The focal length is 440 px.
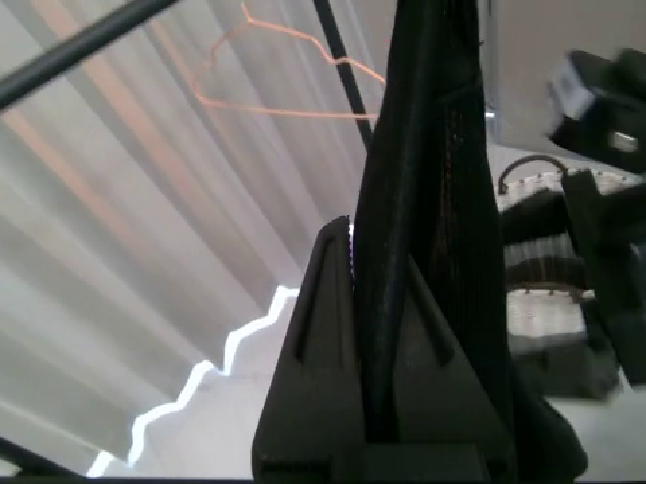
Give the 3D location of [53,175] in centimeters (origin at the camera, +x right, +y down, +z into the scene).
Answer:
(-61.6, -15.2, 98.4)

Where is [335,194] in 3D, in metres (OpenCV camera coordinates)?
(0.045, -0.165, 1.526)

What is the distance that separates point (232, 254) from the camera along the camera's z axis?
1.368 m

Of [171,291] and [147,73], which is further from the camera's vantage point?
[171,291]

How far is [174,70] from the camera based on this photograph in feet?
3.468

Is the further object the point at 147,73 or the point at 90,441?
the point at 90,441

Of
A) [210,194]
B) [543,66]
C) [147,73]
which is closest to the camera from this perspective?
[147,73]

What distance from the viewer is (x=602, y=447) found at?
0.975m

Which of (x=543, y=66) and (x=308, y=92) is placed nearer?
(x=308, y=92)

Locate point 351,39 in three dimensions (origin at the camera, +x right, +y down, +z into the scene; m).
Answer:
(0.090, -0.625, 1.346)

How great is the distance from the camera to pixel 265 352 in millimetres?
1508

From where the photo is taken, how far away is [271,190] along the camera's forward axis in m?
1.357

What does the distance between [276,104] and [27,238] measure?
720 mm

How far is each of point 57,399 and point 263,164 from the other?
88.1cm

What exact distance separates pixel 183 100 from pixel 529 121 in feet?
4.232

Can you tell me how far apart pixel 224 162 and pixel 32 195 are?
47.1 centimetres

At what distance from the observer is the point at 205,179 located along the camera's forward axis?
1.218m

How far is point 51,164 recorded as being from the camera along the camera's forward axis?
3.197 ft

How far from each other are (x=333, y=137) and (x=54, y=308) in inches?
36.85

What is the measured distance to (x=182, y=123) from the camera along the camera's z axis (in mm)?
1118

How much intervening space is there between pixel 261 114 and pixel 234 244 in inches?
15.81

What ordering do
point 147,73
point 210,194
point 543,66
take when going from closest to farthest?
point 147,73
point 210,194
point 543,66

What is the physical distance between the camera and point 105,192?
107.1 cm
